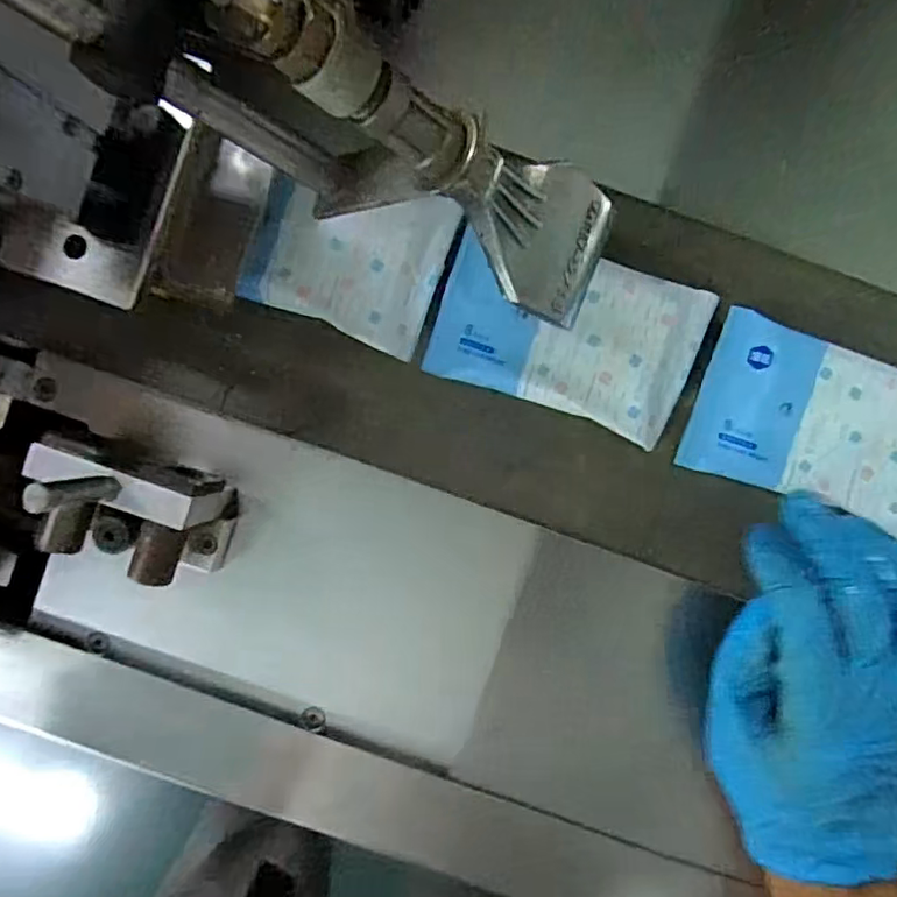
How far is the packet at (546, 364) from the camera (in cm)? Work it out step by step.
Edge pixels: (443, 288), (689, 375)
Real size ~ 13.3 cm
Apparent size = sqrt((689 - 443)**2 + (375 - 288)**2) = 261 px
Focal length ~ 680 px
Depth = focal length * real size / apparent size = 680 * 13.3 / 261 = 34.7 cm
